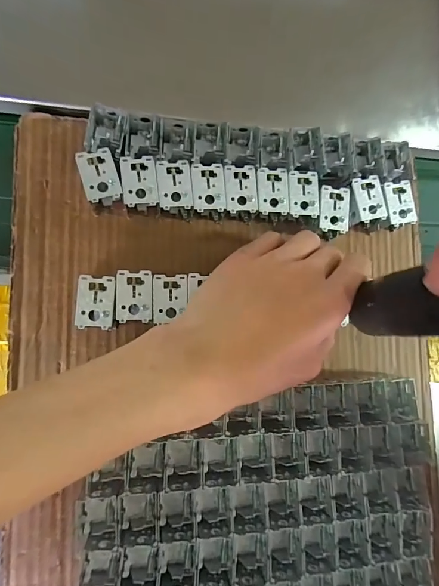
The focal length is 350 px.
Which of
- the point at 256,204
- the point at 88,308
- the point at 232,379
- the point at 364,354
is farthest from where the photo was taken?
the point at 364,354

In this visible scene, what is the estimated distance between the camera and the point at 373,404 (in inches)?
10.14

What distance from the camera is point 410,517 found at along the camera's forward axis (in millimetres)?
253

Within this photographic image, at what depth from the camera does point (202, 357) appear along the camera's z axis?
185 millimetres

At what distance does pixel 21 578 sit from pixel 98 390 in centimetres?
15.8

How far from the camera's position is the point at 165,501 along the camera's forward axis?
0.756ft

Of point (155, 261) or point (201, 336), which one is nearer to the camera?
point (201, 336)

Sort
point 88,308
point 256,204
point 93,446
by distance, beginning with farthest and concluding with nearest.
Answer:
point 256,204, point 88,308, point 93,446

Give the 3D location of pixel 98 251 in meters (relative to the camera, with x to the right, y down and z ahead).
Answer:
(-0.086, -0.029, 0.251)

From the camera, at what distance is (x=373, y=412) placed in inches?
10.13

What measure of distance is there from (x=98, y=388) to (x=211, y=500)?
12.1 centimetres

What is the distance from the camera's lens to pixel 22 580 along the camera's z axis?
224 millimetres

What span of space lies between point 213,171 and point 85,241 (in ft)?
0.336

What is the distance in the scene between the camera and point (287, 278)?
7.89 inches

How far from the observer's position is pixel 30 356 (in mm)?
236

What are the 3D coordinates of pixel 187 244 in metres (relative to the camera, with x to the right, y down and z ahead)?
(-0.024, -0.036, 0.264)

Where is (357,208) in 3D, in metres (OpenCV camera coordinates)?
(0.101, -0.062, 0.258)

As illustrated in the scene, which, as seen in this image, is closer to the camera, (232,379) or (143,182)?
(232,379)

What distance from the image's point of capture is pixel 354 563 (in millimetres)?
236

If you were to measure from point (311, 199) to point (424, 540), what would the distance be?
24.7 cm

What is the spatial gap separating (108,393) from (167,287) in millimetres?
80

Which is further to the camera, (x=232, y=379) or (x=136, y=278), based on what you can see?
(x=136, y=278)

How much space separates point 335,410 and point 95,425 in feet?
0.554
